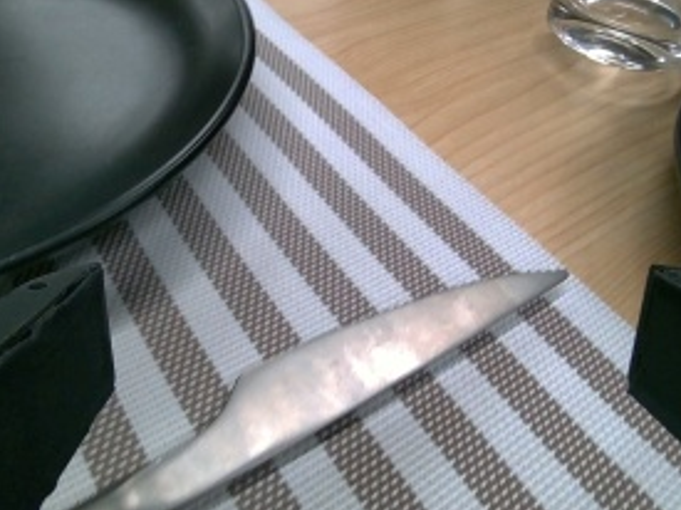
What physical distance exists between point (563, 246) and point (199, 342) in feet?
0.382

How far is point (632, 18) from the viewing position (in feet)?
0.788

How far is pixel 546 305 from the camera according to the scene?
0.157 m

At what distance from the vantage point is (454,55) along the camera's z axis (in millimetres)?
239

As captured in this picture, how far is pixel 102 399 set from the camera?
0.274 ft

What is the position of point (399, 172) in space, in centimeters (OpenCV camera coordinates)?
(2.0, -2.9, 18.6)

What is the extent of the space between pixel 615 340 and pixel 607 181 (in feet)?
0.230

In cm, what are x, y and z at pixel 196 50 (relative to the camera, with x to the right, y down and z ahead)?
(-5.1, -7.3, 18.9)

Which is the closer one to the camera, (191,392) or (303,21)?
(191,392)

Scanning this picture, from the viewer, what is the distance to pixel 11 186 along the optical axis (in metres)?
0.151

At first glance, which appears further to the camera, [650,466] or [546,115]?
[546,115]

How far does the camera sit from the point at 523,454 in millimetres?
129

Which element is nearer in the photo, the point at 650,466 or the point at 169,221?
the point at 650,466

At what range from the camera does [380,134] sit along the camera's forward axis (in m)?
0.197

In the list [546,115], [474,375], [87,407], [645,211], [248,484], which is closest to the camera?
[87,407]

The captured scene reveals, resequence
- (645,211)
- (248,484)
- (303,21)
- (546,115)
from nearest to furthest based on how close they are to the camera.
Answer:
1. (248,484)
2. (645,211)
3. (546,115)
4. (303,21)

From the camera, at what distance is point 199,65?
0.182 m

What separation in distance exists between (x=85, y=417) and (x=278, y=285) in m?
0.076

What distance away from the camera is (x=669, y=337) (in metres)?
0.084

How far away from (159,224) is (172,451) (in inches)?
2.73

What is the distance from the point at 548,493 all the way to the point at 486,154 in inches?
4.63

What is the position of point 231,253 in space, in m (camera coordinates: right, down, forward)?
(-0.032, 0.000, 0.155)

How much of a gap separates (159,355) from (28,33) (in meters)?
0.148
